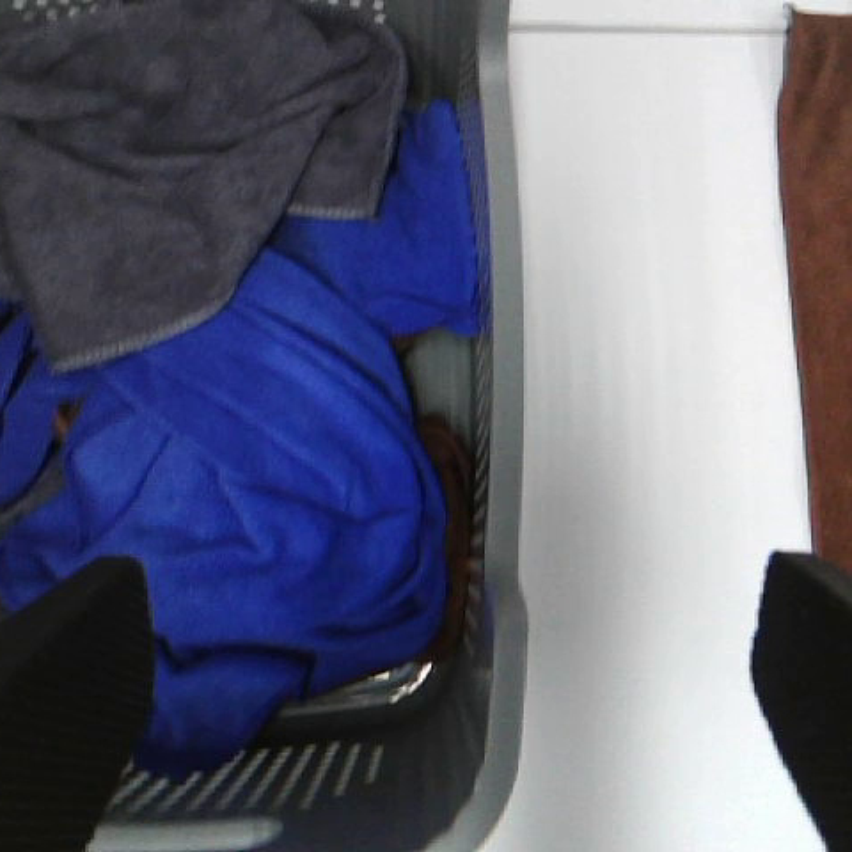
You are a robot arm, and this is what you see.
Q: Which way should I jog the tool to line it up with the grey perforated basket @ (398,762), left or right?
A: left
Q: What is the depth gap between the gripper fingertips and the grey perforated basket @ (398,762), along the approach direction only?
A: around 15.3 cm
